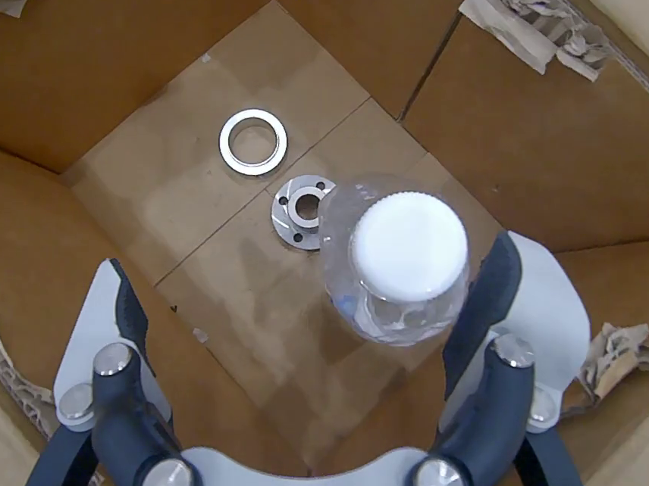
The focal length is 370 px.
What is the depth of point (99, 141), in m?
0.28
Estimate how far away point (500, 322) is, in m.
0.08
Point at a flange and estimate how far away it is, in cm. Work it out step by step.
Pixel: (297, 211)
Edge pixels: (290, 245), (308, 175)
Apparent span = sqrt((308 - 290)^2 + (245 - 175)^2) = 72 px
Physical span ≈ 5.4 cm
Distance from the camera = focal length * physical span / apparent span = 370 * 5.4 / 72 = 27.8 cm
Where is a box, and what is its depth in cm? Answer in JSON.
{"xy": [72, 11], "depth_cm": 18.4}
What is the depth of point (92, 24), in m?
0.20
